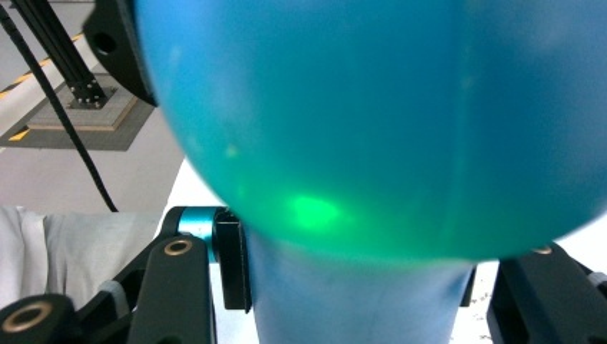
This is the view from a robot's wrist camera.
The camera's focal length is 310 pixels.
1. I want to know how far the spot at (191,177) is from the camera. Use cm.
approx. 27.6 centimeters
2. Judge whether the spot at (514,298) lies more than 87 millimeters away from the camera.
nope
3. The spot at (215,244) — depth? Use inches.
approx. 3.3 inches
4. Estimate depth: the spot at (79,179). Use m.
approx. 1.402 meters
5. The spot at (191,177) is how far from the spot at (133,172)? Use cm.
approx. 132.9 centimeters
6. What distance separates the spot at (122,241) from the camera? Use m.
approx. 0.360 meters
